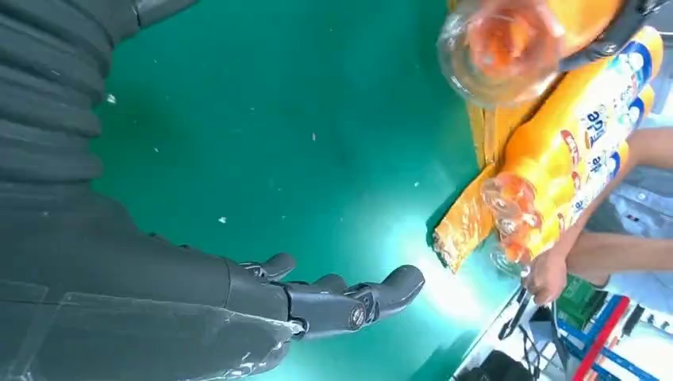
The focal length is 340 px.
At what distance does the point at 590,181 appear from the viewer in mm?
504

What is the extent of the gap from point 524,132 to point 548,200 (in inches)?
3.73

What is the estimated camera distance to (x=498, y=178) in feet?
1.429

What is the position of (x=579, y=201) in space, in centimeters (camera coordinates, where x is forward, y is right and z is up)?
(51.5, 36.8, -1.2)

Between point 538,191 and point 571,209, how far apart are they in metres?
0.134

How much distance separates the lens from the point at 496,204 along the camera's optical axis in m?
0.461

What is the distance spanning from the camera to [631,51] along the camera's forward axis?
1.440 ft

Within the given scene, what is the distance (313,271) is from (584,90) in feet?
1.349

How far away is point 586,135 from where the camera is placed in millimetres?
447

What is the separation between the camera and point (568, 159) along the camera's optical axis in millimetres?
443

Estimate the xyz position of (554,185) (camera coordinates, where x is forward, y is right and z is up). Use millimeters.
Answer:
(450, 287, 10)

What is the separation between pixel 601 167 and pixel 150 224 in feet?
1.946

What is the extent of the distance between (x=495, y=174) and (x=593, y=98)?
6.03 inches

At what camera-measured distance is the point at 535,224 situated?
1.520 ft

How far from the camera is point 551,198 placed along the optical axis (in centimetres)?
45.5

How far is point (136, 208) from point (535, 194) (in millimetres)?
433

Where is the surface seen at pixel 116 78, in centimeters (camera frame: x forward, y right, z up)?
(17.0, -11.1, 5.7)

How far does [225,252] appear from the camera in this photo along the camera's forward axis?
25.4cm
